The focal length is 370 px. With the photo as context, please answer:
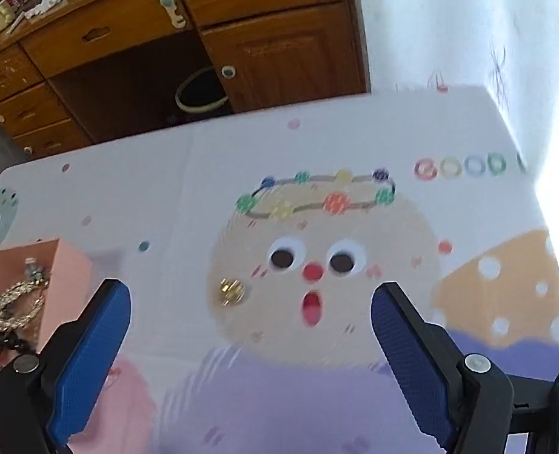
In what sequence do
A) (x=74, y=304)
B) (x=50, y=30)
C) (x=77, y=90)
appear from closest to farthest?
(x=74, y=304)
(x=50, y=30)
(x=77, y=90)

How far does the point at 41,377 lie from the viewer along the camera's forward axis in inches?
2.57

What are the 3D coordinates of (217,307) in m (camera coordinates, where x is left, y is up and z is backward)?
(0.046, -0.062, -0.278)

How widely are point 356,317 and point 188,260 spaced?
0.477 feet

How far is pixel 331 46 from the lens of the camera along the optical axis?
31.13 inches

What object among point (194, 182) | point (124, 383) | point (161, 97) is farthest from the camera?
point (161, 97)

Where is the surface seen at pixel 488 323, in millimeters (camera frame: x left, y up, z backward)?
(-143, -69, -221)

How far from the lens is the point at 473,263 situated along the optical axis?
0.805 ft

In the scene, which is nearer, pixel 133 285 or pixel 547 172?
pixel 547 172

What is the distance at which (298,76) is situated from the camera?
867mm

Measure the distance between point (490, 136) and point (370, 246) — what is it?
0.515 feet

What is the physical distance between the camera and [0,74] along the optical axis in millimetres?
823

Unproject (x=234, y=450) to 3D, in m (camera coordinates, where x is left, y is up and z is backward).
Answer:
(0.027, -0.153, -0.219)

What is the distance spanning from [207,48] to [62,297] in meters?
0.71

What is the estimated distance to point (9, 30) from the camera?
0.76 metres

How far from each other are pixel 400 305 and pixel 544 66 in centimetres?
21.0

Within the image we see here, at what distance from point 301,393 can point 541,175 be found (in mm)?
246

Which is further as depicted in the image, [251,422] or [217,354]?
[217,354]

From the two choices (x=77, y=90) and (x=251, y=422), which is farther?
(x=77, y=90)

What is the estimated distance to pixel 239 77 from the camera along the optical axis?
873 millimetres

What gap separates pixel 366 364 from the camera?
231mm

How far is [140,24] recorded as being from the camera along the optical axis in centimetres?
73.3

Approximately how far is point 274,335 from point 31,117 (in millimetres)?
1169
